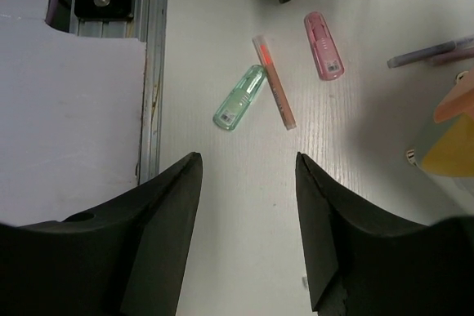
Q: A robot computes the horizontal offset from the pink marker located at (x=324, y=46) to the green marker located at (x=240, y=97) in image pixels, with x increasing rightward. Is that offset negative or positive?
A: negative
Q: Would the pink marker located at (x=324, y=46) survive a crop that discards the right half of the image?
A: no
